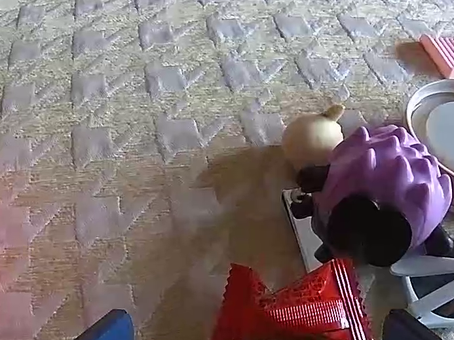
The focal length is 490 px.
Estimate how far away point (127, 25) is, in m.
0.30
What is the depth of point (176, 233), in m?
0.21
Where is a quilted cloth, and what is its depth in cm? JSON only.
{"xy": [105, 78], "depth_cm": 26.4}
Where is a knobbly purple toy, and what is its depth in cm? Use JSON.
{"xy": [382, 196], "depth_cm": 17.4}
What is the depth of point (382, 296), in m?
0.19
